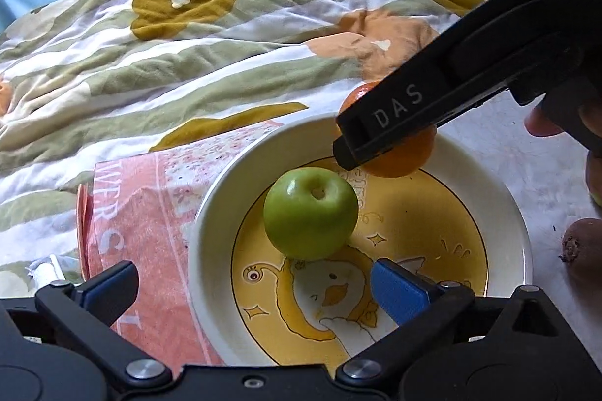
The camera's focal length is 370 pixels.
I need the width of the green apple near (309, 213). Use mm.

51 millimeters

What is the distance between the camera and the green apple near (309, 213) (mm)?

186 millimeters

Depth of the white cloth near (542, 173) from the viewer (mm)?

233 millimeters

